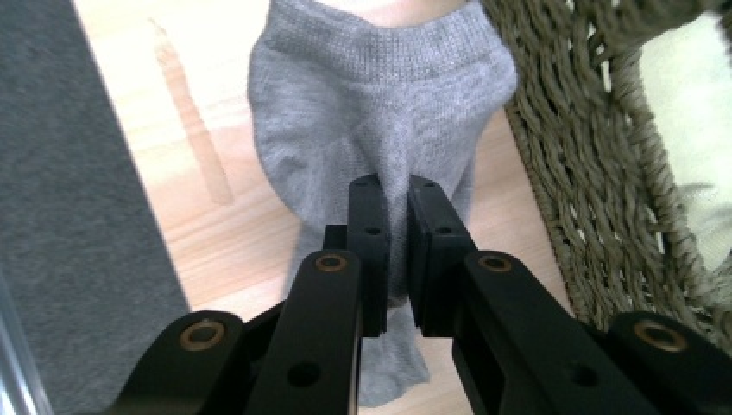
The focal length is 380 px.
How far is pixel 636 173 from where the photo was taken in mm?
119

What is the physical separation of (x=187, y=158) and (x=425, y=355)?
14.5 cm

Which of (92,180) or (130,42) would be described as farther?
(92,180)

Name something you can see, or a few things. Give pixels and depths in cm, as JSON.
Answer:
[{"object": "basket", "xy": [586, 199], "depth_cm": 14.8}, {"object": "grey sock", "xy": [380, 104], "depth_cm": 11.3}]

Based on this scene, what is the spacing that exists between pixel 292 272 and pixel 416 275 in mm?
97

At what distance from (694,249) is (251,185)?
16.5cm

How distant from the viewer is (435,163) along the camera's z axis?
0.446 feet

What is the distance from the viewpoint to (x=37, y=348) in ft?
2.532

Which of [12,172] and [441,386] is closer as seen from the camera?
[441,386]

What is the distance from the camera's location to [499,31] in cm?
16.1

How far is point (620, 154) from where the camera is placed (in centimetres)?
12.2

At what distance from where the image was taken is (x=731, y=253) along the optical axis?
16.2 centimetres

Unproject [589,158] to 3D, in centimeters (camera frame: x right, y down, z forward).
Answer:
(8.1, -1.8, 13.5)

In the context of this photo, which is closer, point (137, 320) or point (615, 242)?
point (615, 242)

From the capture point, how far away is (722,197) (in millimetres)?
147

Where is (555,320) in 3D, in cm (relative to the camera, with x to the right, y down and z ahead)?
(3.1, 1.8, 6.0)

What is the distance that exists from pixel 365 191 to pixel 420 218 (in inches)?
0.86

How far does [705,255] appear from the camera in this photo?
0.516 feet
